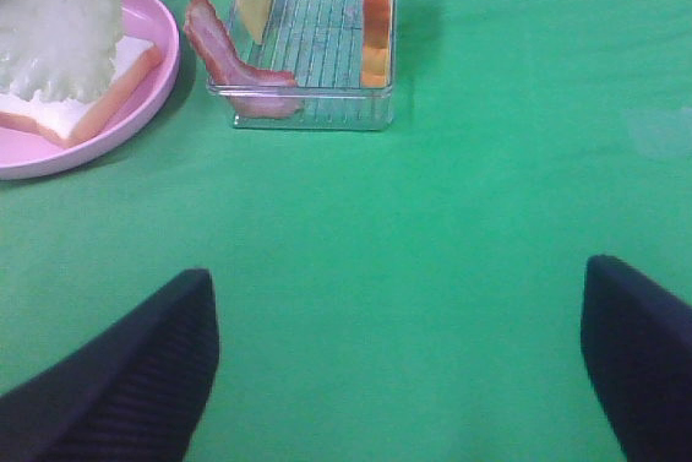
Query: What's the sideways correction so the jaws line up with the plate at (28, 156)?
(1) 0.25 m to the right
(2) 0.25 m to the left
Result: (2) 0.25 m to the left
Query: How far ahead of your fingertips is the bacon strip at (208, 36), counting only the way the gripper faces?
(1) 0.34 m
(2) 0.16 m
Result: (1) 0.34 m
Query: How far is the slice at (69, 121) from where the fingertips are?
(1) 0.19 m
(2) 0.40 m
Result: (2) 0.40 m
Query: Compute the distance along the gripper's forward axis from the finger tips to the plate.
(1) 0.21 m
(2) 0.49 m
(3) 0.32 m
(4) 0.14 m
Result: (3) 0.32 m
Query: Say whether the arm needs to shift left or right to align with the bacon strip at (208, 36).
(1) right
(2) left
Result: (2) left
